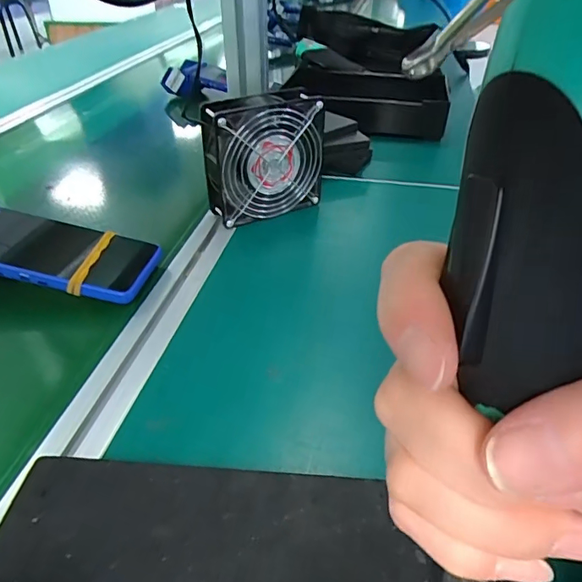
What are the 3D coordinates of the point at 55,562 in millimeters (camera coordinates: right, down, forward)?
(-115, 132, 230)

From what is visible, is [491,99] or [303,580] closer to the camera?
[491,99]

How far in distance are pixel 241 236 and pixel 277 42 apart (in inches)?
29.59

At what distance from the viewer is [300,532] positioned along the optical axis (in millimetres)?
242

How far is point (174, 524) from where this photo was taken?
0.800 ft

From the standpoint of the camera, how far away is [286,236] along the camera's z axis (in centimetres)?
50.4

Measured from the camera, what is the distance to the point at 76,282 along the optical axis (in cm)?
38.8

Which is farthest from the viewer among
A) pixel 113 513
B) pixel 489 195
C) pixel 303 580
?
pixel 113 513

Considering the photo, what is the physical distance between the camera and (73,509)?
249 millimetres

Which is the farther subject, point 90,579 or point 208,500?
point 208,500

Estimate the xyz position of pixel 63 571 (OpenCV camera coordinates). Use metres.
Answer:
(-0.110, 0.135, 0.227)

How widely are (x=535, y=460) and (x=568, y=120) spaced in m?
0.067

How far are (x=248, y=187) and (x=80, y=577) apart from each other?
0.350 m

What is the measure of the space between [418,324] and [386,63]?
1079 millimetres

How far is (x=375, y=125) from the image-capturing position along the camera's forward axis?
0.718 metres

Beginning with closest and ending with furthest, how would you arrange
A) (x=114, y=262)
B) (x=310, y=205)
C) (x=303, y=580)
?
(x=303, y=580)
(x=114, y=262)
(x=310, y=205)

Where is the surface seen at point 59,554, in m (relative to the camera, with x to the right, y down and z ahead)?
(-0.114, 0.130, 0.233)

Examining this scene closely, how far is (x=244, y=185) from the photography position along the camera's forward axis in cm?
47.0

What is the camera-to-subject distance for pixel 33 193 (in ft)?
2.565

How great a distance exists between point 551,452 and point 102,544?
0.735 ft

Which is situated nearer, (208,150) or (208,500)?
(208,500)

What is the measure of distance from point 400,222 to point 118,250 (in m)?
0.312

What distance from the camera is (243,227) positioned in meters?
0.494
